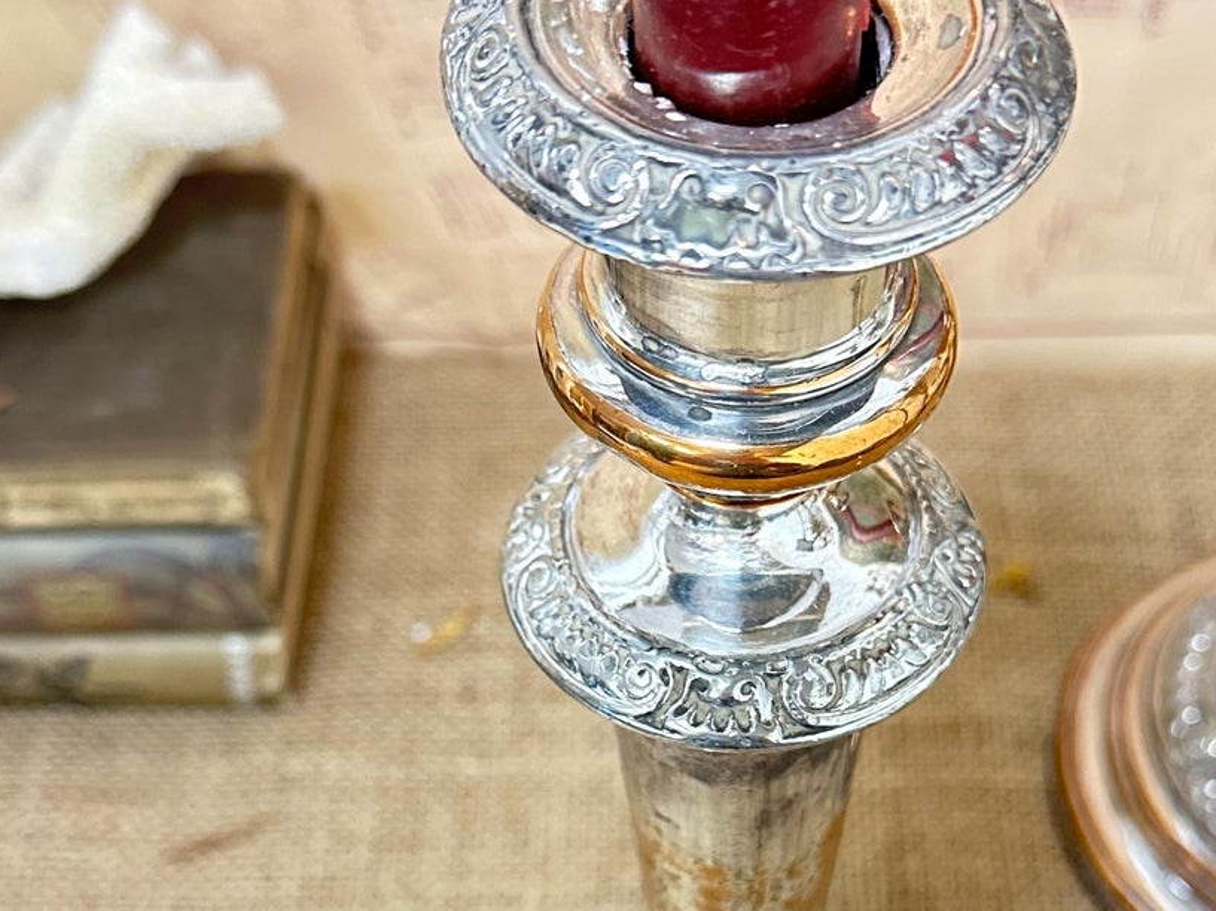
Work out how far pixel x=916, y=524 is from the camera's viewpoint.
about 35.7 cm
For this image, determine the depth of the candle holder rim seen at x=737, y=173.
about 29.6 cm
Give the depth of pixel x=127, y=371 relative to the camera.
about 51.6 cm
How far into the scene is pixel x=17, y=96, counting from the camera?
about 54.9 cm
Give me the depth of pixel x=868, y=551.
about 35.1 cm
